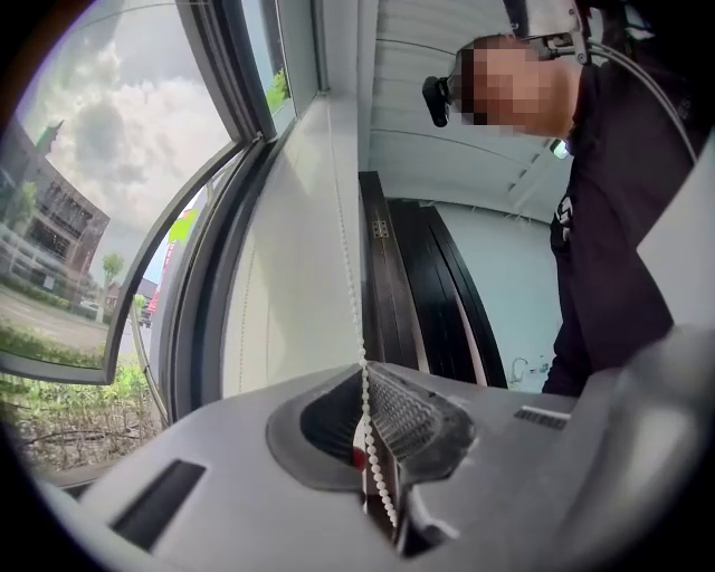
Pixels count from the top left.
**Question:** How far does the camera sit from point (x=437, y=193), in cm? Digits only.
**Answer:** 168.0

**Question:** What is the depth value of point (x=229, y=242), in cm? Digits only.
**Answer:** 27.4

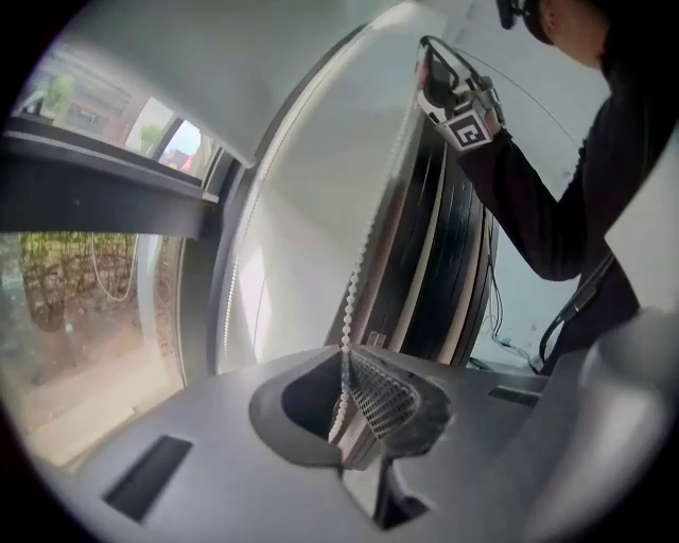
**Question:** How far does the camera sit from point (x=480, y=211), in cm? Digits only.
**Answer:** 38.3

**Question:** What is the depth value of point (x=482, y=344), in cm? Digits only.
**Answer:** 125.7

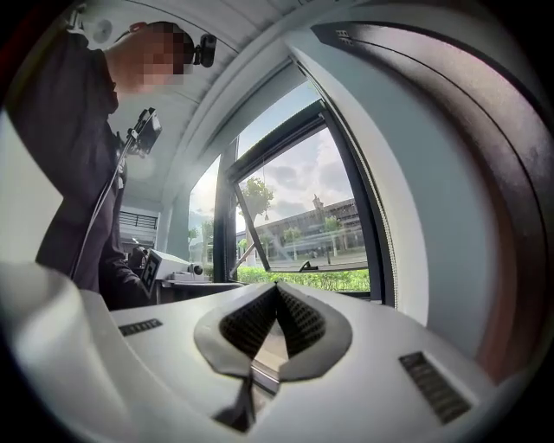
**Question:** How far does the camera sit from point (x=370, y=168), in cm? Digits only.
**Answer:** 31.6

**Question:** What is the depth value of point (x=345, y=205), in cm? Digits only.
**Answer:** 65.7

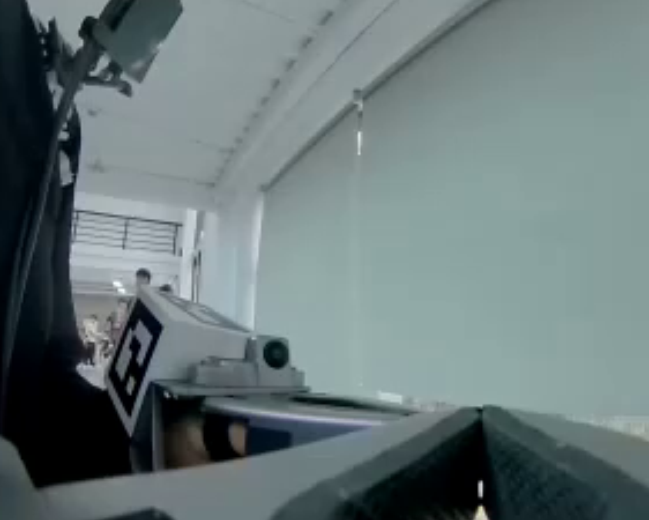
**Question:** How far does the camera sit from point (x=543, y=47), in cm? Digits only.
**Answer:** 90.9

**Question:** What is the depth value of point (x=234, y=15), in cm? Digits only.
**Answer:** 185.7

